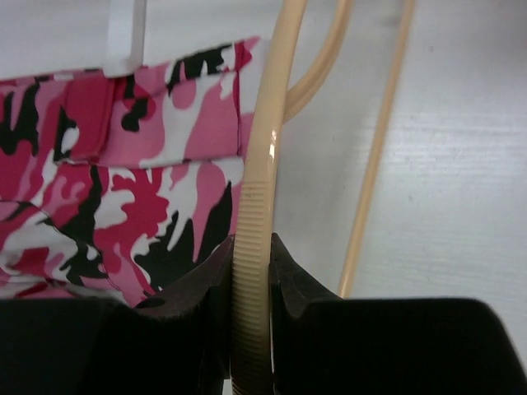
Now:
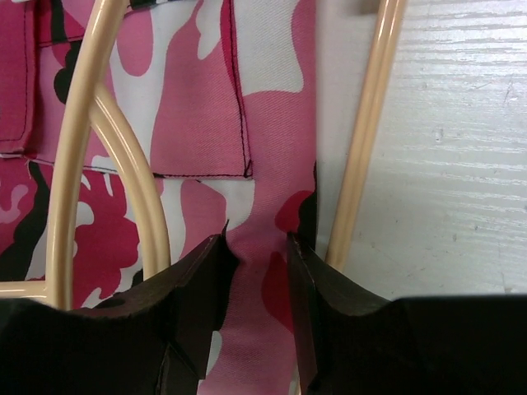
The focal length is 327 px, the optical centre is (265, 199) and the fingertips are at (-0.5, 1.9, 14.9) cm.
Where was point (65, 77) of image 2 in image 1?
[130, 117]
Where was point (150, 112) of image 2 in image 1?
[188, 127]
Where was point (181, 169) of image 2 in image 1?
[203, 153]
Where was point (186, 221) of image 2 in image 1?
[198, 191]
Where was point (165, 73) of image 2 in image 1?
[201, 107]
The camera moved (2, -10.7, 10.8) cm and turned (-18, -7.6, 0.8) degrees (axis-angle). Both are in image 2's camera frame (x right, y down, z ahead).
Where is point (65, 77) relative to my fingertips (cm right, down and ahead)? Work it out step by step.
Match in image 1: (130, 117)
Lens distortion: small
Corrected for the turn = (130, 117) rotated by (18, 7.6, -0.8) degrees = (162, 3)
Parallax in x = 162 - 65 = 97 px
Pixels from centre = 162 - 265 = -103 px
Depth = (focal length · move right - pixels from centre · move ahead) / parallax = (327 · 2 - (-103) · 10.8) / 97 = (654 - (-1112.4)) / 97 = 1766.4 / 97 = 18.2 cm
Right of the camera ≈ -11.3 cm
Down from the camera ≈ -6.9 cm
Offset = (right, down, depth) - fingertips = (-11.3, -6.9, 18.2) - (-0.5, 1.9, 14.9) = (-10.8, -8.8, 3.3) cm
Between the fingers? no
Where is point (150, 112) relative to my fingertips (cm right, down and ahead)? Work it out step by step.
Match in image 1: (188, 127)
Lens distortion: small
Corrected for the turn = (188, 127) rotated by (18, 7.6, -0.8) degrees = (224, 11)
Parallax in y = 11 - 112 = -101 px
Pixels from centre = 11 - 199 = -188 px
Depth = (focal length · move down - pixels from centre · move ahead) / parallax = (327 · (-10.7) - (-188) · 10.8) / (-101) = (-3498.9 - (-2030.4)) / (-101) = -1468.5 / (-101) = 14.5 cm
Right of the camera = (x - centre x) · depth / focal length = (150 - 265) · 14.5 / 327 = -5.1 cm
Down from the camera = (y - centre y) · depth / focal length = (112 - 199) · 14.5 / 327 = -3.9 cm
Offset = (right, down, depth) - fingertips = (-5.1, -3.9, 14.5) - (-0.5, 1.9, 14.9) = (-4.6, -5.8, -0.4) cm
Between the fingers? no
